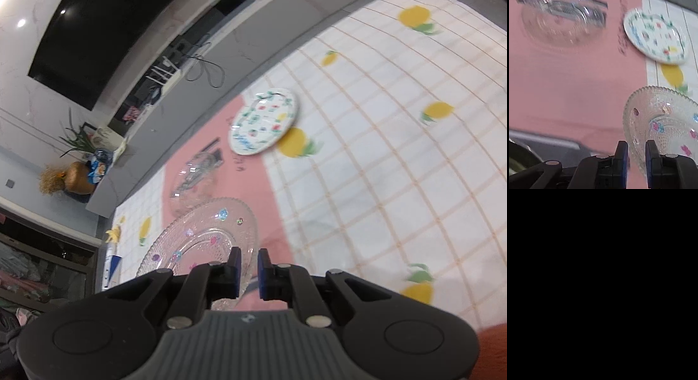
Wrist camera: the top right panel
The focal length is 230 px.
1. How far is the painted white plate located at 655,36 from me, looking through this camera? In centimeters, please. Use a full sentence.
The distance from the camera to the painted white plate located at 655,36 is 44.0 cm.
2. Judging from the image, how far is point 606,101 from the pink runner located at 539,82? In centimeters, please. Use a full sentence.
A straight line from point 606,101 to the pink runner located at 539,82 would be 10.0 cm long.
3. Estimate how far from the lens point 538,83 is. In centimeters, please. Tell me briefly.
In camera coordinates, point 538,83 has a depth of 31.6 cm.
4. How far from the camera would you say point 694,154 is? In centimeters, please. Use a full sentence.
The estimated depth of point 694,154 from the camera is 17.6 cm.
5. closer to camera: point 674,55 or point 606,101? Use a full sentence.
From the camera's viewpoint, the closer of point 674,55 and point 606,101 is point 606,101.
